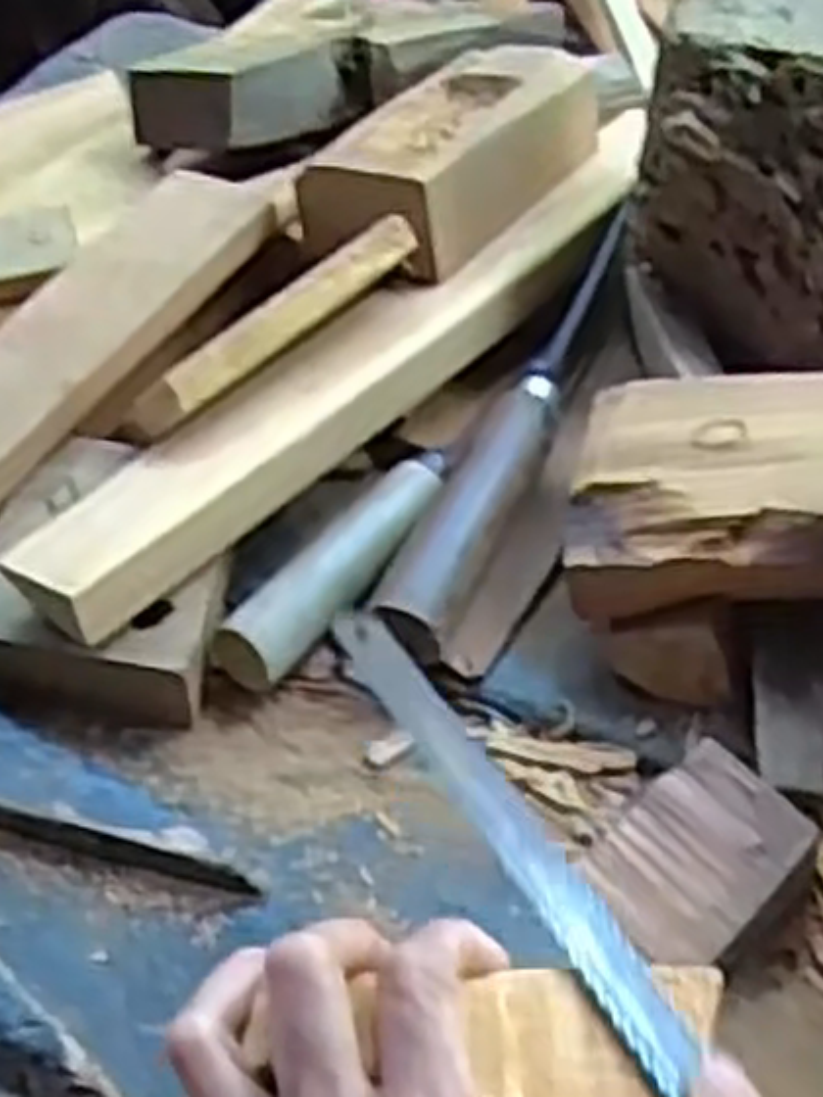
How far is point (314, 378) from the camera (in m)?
0.596
